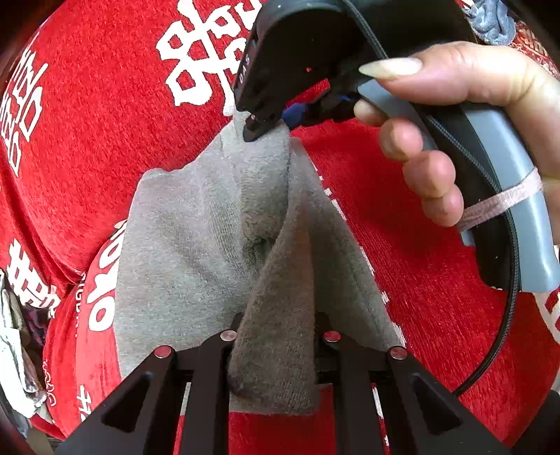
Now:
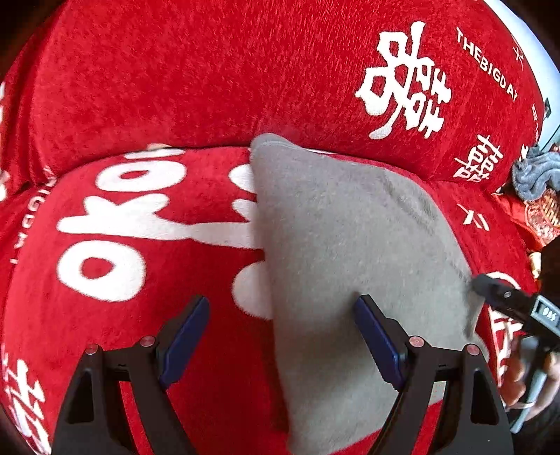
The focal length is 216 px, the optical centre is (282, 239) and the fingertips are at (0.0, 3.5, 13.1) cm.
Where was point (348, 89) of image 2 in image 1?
[167, 108]
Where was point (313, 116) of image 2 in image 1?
[168, 144]
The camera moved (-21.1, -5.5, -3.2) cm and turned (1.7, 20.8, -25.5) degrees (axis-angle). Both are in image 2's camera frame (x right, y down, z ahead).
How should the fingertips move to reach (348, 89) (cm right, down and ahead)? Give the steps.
Same point in image 1: (167, 108)
Lens distortion: too large to triangulate
Depth ~ 20.3 cm
Right of the camera ~ 7.8 cm
Down from the camera ~ -17.7 cm
Offset = (right, down, depth) - fingertips = (7.8, -17.7, 20.3) - (0.0, 3.5, 13.1) = (7.8, -21.2, 7.2) cm
Between the fingers? no
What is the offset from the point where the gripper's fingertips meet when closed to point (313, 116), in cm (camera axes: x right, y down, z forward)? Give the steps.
Same point in image 1: (168, 144)
Lens distortion: too large to triangulate
Depth ~ 23.3 cm
Right of the camera ~ 3.9 cm
Down from the camera ~ -15.1 cm
Offset = (right, down, depth) - fingertips = (3.9, -15.1, 23.3) - (0.0, 3.5, 13.1) = (3.9, -18.6, 10.2) cm
Between the fingers? no
